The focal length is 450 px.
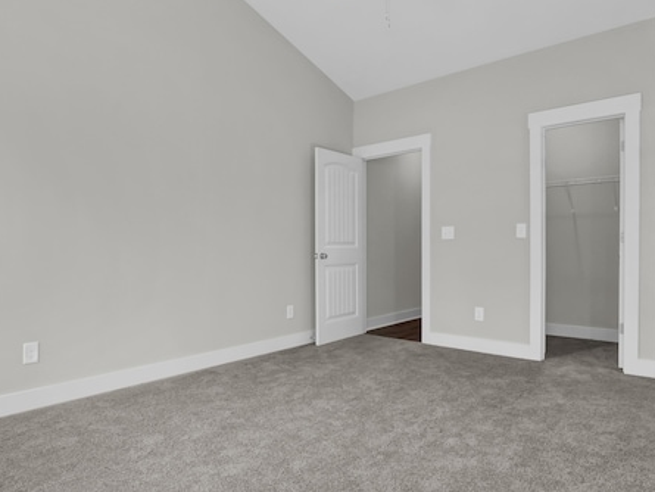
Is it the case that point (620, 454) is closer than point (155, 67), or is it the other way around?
point (620, 454)

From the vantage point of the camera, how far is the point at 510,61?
13.9 feet

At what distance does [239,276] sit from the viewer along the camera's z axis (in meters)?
4.07

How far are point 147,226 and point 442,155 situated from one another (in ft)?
9.53

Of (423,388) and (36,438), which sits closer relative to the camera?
(36,438)

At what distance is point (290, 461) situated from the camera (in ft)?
6.96

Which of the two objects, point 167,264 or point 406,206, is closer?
point 167,264

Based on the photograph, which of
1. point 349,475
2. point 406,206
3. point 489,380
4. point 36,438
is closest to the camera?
point 349,475

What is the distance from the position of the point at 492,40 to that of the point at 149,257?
11.4 feet

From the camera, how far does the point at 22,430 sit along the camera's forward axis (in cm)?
246

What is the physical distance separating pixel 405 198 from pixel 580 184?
2061 millimetres

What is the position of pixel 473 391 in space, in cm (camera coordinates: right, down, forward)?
(102, 102, 319)

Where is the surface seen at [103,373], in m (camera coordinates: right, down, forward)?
(-1.61, 0.92, 3.14)

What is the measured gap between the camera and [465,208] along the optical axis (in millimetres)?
4447

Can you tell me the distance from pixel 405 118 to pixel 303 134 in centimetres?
111

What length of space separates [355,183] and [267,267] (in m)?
1.48

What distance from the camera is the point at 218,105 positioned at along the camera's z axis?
3920mm

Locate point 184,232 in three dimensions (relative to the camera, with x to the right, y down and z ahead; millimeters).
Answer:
(-1183, -114, 3652)

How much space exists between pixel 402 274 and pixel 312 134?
238cm

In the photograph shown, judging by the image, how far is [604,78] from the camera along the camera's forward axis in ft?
12.3

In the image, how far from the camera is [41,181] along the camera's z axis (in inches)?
113

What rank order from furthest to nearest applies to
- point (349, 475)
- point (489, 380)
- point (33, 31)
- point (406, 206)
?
point (406, 206) > point (489, 380) > point (33, 31) > point (349, 475)

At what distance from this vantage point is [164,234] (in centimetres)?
351
